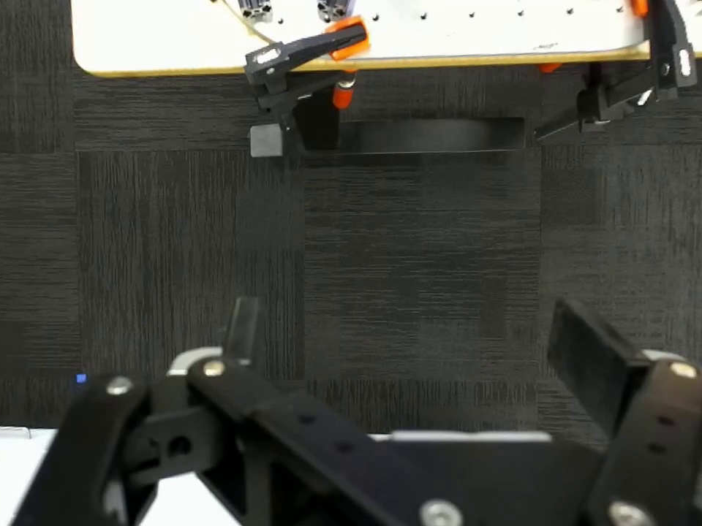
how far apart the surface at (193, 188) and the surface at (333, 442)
Close to 146.4 centimeters.
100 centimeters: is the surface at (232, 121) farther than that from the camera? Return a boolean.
True
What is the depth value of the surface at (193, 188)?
Maybe 146.3 centimeters.
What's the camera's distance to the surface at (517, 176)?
That's 148.7 centimeters.
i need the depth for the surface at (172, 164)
Around 145.8 centimeters.
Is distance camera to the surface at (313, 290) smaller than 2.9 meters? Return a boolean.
True
